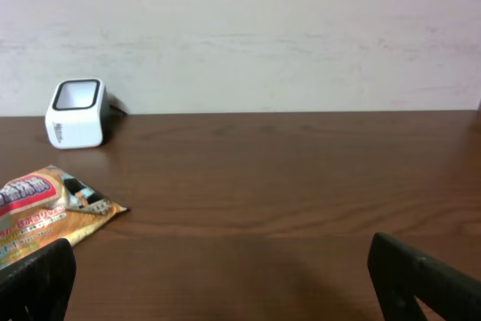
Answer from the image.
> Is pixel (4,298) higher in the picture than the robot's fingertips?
no
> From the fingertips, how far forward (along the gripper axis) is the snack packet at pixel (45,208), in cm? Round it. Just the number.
17
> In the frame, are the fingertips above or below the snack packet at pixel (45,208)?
below
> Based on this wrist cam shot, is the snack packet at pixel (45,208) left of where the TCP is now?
yes
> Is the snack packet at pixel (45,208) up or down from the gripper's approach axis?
down
